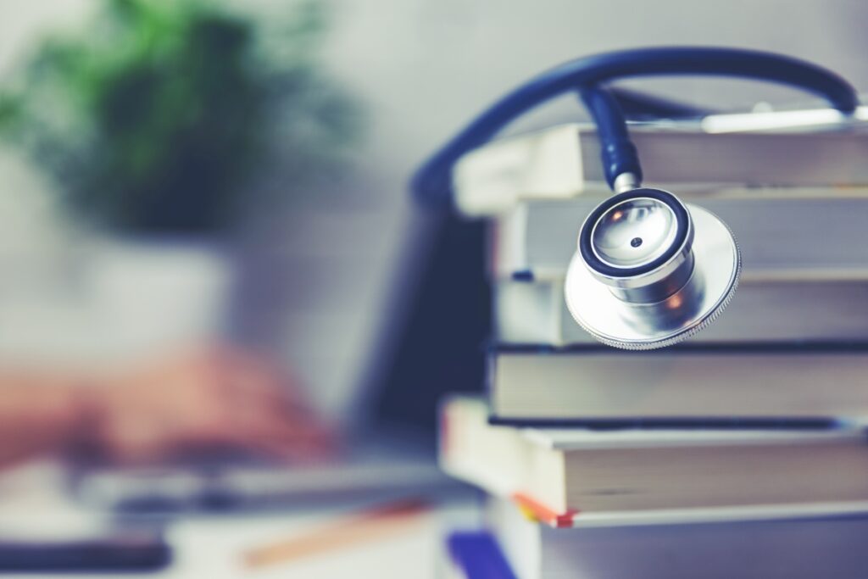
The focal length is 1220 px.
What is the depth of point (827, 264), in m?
0.36
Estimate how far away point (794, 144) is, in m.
0.36
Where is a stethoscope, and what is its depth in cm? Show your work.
Location: (637, 227)
Edge pixels: (609, 342), (668, 50)
Span in pixels = sqrt((668 - 609)**2 + (342 - 50)**2) = 298 px
Actual span ~ 7.6 cm
Distance = focal length * actual span / span in pixels = 1220 * 7.6 / 298 = 31.1 cm
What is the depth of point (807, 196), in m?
0.36
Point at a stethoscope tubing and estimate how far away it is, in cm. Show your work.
Location: (609, 109)
Edge pixels: (414, 175), (842, 78)
Span in pixels = sqrt((842 - 414)**2 + (175 - 78)**2) = 439 px
Actual span ~ 13.0 cm
Distance = focal length * actual span / span in pixels = 1220 * 13.0 / 439 = 36.1 cm
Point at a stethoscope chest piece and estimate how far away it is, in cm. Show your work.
Location: (651, 270)
Edge pixels: (566, 300), (734, 240)
Span in pixels = sqrt((734 - 566)**2 + (300 - 240)**2) = 178 px
Actual span ~ 4.4 cm
Distance = focal length * actual span / span in pixels = 1220 * 4.4 / 178 = 30.2 cm
